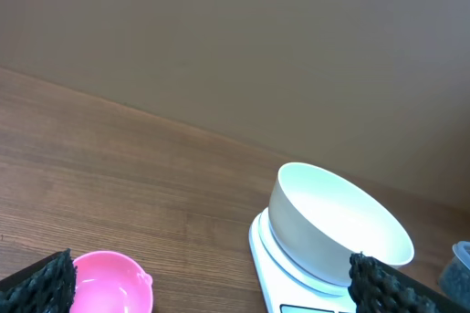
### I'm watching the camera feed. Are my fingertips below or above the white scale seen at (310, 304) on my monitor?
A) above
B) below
A) above

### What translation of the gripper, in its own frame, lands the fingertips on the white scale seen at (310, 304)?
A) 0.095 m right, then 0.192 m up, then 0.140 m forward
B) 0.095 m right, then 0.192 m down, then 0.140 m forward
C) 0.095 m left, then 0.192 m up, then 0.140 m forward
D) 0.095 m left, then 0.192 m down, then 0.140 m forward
B) 0.095 m right, then 0.192 m down, then 0.140 m forward

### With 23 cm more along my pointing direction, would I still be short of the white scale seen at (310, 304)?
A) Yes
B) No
B) No

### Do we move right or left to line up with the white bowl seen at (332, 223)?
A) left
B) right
B) right

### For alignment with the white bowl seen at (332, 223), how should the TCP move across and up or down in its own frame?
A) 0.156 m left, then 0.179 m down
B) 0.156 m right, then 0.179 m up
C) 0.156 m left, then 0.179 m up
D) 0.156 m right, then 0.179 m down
D) 0.156 m right, then 0.179 m down

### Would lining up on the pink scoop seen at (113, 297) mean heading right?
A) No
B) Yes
A) No

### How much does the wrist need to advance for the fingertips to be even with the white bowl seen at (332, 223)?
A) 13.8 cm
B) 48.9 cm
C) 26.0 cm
C) 26.0 cm

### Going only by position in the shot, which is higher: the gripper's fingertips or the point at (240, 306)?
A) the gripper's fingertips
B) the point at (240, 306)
A) the gripper's fingertips

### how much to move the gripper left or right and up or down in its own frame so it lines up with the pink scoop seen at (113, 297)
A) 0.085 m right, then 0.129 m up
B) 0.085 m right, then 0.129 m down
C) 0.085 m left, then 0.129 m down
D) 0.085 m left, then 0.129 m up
C) 0.085 m left, then 0.129 m down

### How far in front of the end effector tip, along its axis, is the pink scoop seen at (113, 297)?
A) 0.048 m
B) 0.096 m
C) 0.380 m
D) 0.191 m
B) 0.096 m

